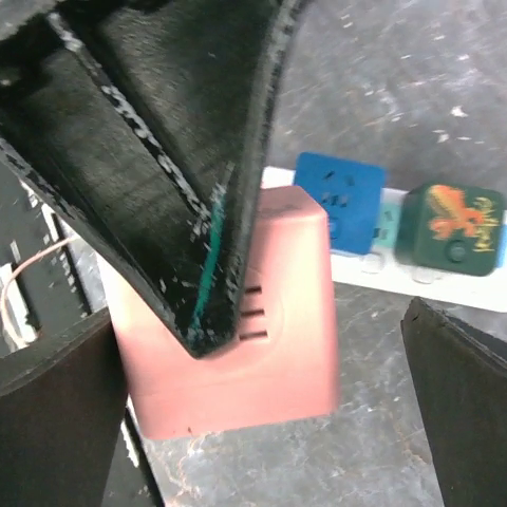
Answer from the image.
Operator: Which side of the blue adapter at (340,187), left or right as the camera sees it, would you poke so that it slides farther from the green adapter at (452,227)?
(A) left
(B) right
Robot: B
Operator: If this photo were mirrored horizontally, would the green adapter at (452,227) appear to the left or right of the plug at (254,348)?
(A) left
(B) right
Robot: A
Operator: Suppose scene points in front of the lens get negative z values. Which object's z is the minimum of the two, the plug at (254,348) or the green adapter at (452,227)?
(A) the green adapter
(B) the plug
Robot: A
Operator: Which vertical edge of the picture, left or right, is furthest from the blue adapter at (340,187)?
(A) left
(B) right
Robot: A
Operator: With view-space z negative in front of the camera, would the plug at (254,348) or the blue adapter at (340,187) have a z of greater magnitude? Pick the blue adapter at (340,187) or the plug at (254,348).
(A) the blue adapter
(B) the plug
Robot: A
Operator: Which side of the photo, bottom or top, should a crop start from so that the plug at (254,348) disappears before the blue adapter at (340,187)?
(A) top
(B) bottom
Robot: B
